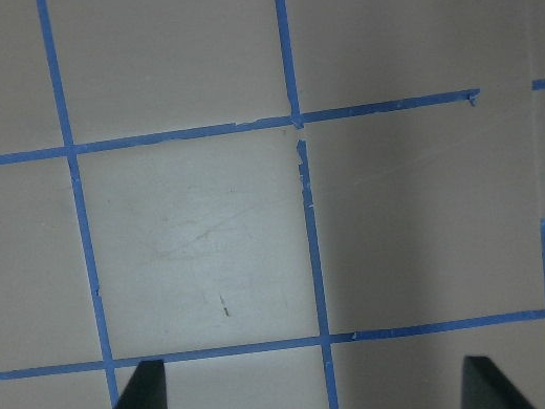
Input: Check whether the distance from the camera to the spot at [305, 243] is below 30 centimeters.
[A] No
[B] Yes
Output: [A] No
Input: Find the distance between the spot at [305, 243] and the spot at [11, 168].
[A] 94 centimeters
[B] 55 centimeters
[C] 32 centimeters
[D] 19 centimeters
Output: [C] 32 centimeters
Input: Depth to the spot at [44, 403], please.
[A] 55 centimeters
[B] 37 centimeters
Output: [A] 55 centimeters
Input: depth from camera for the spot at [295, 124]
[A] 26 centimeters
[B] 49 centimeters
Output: [B] 49 centimeters
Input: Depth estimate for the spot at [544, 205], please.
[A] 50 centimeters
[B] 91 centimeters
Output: [A] 50 centimeters
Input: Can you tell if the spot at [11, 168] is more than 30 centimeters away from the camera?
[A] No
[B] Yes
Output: [B] Yes
